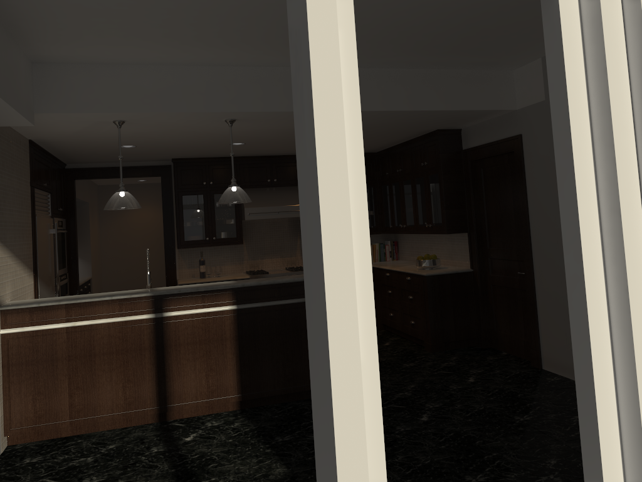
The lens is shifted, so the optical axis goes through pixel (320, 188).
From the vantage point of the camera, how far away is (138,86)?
15.3 ft

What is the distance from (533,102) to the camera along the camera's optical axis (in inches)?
213

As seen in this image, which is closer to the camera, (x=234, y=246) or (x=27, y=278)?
(x=27, y=278)

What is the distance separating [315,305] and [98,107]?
397 cm

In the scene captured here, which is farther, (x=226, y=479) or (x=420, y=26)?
(x=420, y=26)

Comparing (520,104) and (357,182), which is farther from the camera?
(520,104)

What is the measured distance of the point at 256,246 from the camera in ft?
26.9

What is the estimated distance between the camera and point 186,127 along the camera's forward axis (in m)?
5.42

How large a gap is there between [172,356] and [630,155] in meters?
4.14

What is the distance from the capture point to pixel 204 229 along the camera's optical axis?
25.4ft

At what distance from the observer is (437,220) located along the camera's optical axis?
675 cm

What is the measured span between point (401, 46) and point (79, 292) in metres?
5.62

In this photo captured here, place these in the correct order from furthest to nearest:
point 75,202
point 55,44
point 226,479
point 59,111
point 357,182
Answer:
point 75,202
point 59,111
point 55,44
point 226,479
point 357,182

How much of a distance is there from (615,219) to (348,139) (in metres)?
0.68

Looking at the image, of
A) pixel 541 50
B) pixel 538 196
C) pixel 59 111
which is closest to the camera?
pixel 59 111

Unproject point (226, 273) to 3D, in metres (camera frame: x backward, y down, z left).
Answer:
(-8.06, 1.24, 1.37)

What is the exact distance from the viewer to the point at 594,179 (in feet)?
4.47

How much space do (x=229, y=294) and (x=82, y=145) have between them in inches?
104

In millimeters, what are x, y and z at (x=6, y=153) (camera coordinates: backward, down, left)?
(-4704, -299, 2672)

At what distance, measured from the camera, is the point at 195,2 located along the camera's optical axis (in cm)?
346

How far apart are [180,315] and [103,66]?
218cm

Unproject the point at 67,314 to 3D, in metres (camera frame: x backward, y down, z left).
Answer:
(-4.45, 1.01, 2.04)

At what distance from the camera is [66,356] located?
442 centimetres
